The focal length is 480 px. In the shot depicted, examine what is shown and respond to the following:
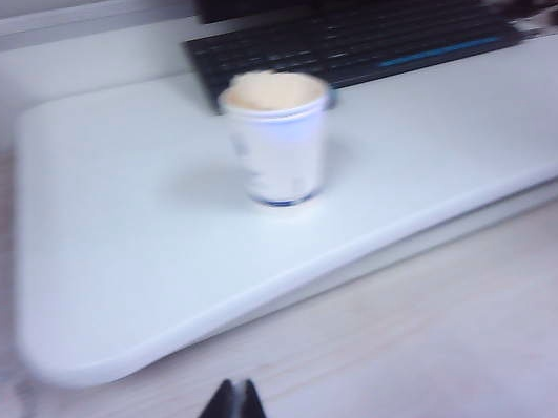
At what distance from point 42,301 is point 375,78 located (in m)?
0.44

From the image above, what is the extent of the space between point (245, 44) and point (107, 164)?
0.810ft

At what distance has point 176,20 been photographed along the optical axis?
0.65 metres

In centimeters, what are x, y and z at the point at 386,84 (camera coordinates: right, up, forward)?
(12.9, 15.0, 57.2)

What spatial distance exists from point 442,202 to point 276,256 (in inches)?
5.43

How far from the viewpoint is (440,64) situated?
2.003 feet

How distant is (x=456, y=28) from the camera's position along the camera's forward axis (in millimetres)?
634

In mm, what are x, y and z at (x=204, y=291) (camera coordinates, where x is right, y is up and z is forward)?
(-48, -53, 307)

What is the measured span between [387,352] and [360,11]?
50.0 centimetres

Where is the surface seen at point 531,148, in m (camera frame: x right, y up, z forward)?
(0.223, 0.054, 0.420)

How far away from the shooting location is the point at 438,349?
325mm

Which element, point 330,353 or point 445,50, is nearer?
point 330,353

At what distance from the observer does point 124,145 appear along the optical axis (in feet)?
1.63

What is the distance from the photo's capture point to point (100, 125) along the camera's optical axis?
548mm

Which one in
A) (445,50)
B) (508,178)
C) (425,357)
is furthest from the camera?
(445,50)

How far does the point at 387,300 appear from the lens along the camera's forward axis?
1.195 ft

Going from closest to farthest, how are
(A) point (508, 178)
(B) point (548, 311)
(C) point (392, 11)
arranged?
(B) point (548, 311) < (A) point (508, 178) < (C) point (392, 11)

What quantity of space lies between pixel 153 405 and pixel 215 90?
0.35 meters

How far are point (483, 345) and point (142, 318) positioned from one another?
0.739 ft

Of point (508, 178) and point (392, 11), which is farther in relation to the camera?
point (392, 11)

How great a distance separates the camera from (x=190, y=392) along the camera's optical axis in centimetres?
31.4

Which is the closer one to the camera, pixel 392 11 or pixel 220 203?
pixel 220 203

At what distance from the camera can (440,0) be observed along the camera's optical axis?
68.0cm
